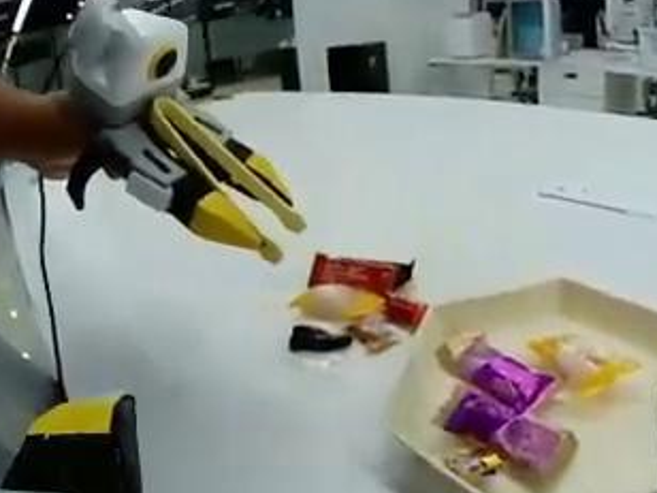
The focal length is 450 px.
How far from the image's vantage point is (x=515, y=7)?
2.188 m

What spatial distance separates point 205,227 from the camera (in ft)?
0.948

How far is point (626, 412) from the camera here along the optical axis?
226mm

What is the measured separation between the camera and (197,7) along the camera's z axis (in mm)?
5189

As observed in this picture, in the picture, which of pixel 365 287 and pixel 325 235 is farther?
pixel 325 235

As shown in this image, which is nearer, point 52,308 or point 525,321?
point 525,321

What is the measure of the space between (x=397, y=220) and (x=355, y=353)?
246 mm

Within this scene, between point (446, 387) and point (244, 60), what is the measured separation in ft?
18.556

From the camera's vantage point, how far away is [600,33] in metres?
3.337

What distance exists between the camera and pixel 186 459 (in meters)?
0.265

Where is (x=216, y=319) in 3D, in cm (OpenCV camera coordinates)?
(-10.5, 6.8, 41.0)

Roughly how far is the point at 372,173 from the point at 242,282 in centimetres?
34.1

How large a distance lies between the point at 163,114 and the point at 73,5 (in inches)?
281.58

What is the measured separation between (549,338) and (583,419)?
7.8 centimetres

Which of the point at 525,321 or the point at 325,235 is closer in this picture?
the point at 525,321

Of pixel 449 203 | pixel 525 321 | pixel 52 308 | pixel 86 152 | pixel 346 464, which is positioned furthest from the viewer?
pixel 449 203

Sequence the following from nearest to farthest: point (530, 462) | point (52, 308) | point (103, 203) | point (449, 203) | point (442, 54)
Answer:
1. point (530, 462)
2. point (52, 308)
3. point (449, 203)
4. point (103, 203)
5. point (442, 54)

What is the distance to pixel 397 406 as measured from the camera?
0.252m

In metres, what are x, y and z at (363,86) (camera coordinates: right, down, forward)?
(0.219, -1.073, 2.895)

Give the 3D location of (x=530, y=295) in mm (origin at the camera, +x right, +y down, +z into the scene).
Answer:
(155, 41, 324)

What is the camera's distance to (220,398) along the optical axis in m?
0.316

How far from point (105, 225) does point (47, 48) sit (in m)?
6.664

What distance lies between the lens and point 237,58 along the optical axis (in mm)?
5261
